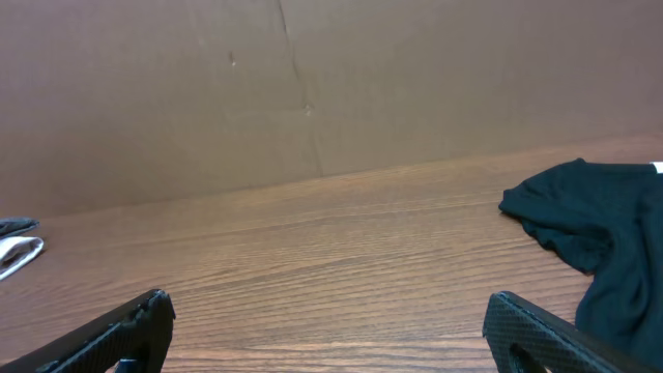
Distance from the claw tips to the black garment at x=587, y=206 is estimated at 404 millimeters.
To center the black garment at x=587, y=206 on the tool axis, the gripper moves 290 millimeters right and 106 millimeters down.
